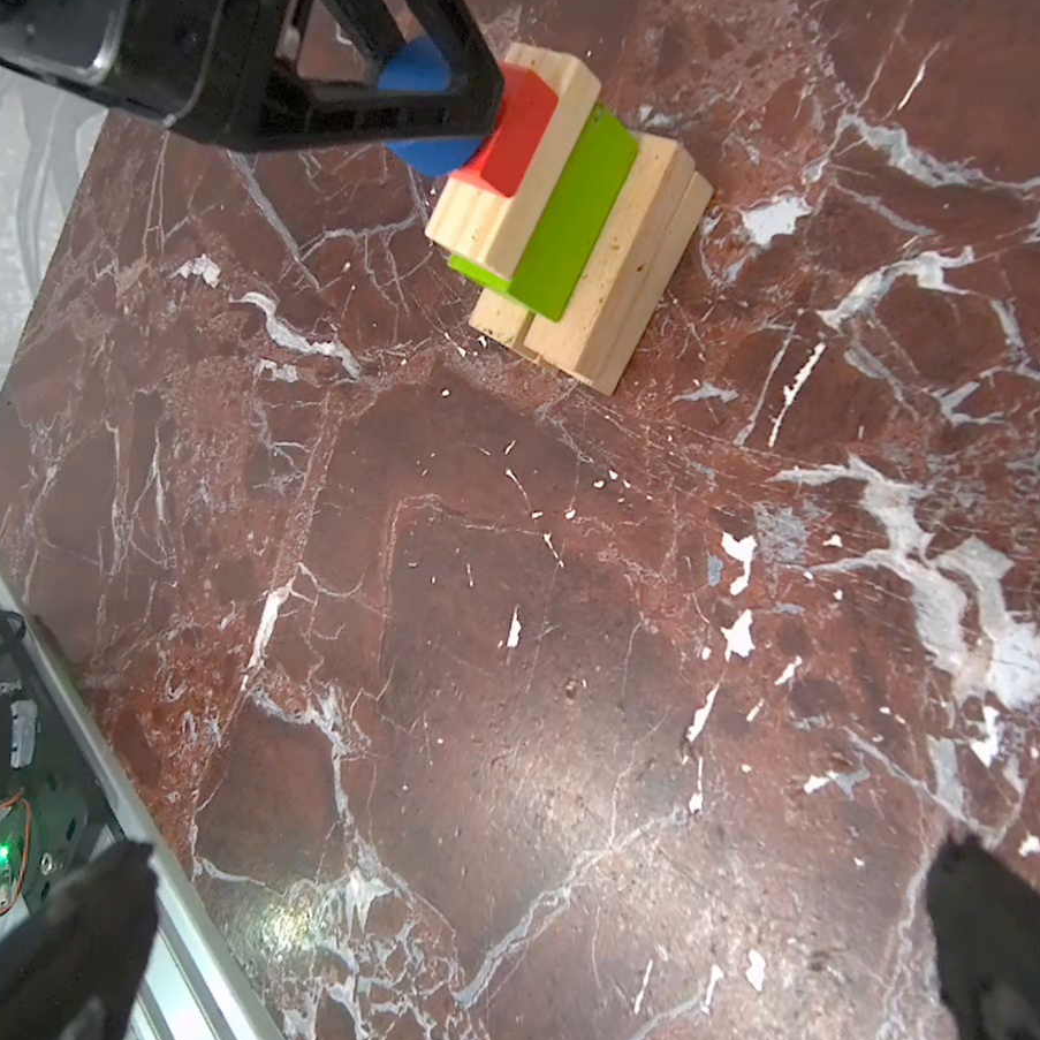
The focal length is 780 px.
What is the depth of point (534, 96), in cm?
21.1
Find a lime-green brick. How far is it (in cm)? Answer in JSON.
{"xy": [604, 152], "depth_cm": 24.2}
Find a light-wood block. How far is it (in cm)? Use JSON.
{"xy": [574, 344], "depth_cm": 25.2}
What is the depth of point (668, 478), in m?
0.256
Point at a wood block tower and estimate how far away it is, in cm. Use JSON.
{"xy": [566, 219], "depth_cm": 24.0}
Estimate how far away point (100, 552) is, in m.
0.462
